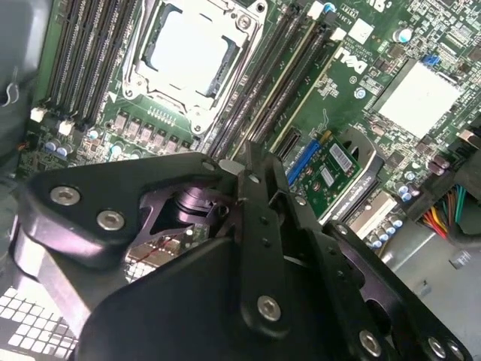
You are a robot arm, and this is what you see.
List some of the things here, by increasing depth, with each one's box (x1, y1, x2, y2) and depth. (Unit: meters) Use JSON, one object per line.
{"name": "green circuit board", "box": [17, 0, 481, 216], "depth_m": 0.216}
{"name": "multicolored wire bundle", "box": [423, 185, 466, 239], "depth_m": 0.232}

